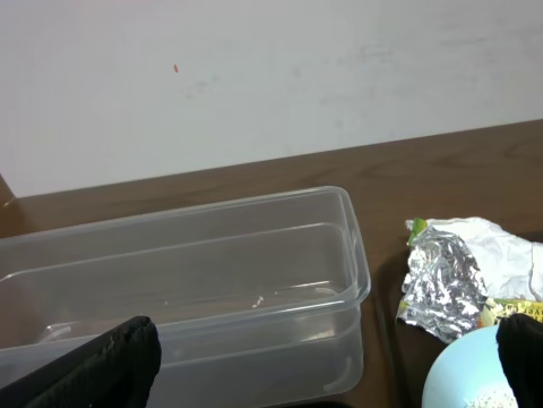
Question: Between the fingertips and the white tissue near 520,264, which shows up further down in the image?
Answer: the fingertips

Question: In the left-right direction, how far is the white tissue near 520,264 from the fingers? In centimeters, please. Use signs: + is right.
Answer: 16.3

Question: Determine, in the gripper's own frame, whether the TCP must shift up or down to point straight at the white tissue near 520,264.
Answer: down

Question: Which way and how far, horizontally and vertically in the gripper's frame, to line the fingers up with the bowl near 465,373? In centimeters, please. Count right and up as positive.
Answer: (8.5, -11.7)

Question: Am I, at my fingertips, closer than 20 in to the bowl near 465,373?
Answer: yes

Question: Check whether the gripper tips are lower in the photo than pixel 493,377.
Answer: no

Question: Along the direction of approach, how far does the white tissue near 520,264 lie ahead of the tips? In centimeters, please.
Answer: 18.3

